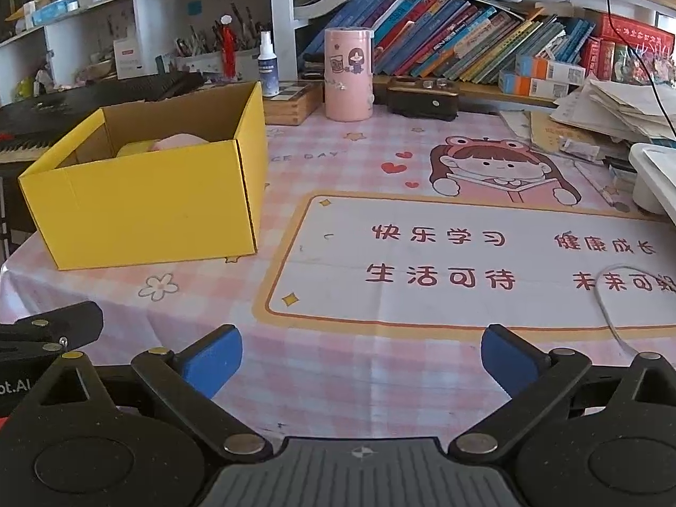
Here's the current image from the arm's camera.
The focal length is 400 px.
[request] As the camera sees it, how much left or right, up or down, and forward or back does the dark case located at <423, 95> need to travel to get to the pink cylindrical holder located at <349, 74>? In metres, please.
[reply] Left by 0.131 m, up by 0.021 m and back by 0.044 m.
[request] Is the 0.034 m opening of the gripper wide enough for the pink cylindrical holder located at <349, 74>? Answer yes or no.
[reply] No.
